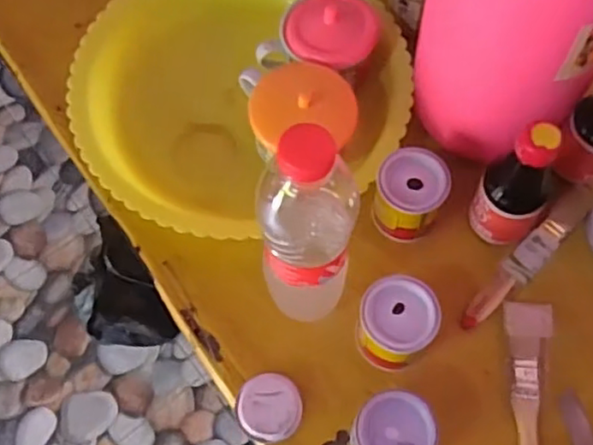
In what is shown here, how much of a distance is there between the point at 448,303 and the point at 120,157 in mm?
306

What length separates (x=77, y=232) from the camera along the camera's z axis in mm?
1330

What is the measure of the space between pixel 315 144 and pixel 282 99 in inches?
7.42

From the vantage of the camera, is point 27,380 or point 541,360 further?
point 27,380

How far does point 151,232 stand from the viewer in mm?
559

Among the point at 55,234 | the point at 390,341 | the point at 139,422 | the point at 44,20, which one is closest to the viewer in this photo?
the point at 390,341

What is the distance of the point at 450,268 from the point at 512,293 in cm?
5.4

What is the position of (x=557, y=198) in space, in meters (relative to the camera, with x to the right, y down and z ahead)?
(0.227, -0.021, 0.559)

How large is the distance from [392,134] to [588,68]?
16.3 centimetres

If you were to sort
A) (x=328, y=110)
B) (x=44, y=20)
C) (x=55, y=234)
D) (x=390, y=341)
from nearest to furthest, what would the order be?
(x=390, y=341) → (x=328, y=110) → (x=44, y=20) → (x=55, y=234)

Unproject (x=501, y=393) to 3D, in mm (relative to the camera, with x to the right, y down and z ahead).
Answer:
(159, 132, 497)

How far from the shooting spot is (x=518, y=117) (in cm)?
49.6

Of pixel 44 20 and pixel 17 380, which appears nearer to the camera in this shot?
pixel 44 20

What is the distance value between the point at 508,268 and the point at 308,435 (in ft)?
0.696

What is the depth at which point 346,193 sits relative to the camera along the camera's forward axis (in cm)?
41.0

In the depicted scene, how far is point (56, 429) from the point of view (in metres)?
1.194

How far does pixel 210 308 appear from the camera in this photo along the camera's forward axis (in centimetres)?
54.1

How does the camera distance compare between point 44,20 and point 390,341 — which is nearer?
point 390,341

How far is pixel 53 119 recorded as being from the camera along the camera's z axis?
0.618 metres

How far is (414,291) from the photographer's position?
0.475 metres

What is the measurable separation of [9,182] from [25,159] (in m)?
0.060

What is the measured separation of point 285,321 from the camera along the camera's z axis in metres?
0.541

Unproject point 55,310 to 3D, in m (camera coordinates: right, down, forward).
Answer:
(-0.471, 0.171, 1.273)
